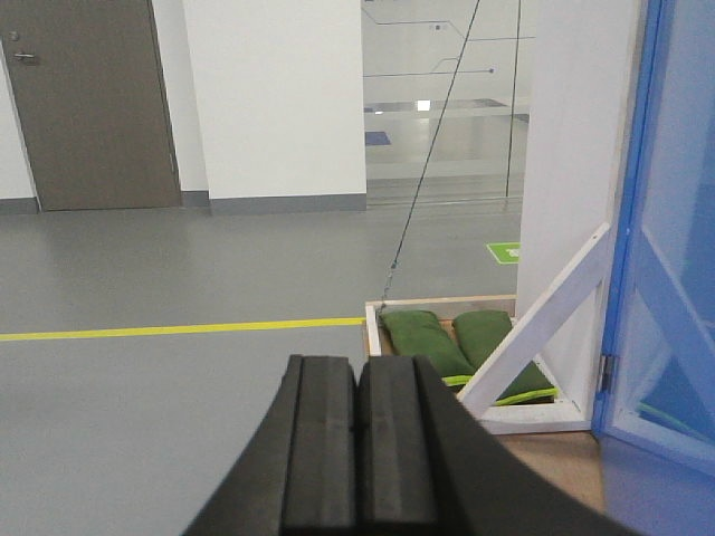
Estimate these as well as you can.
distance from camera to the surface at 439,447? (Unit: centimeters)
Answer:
8.5 centimeters
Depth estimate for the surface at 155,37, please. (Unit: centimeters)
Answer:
337.0 centimeters
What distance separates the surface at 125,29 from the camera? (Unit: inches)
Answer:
132.7 inches
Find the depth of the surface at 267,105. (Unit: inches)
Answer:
130.1 inches
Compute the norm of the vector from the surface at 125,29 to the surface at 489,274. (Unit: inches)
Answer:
103.1 inches
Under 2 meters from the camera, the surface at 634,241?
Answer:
yes
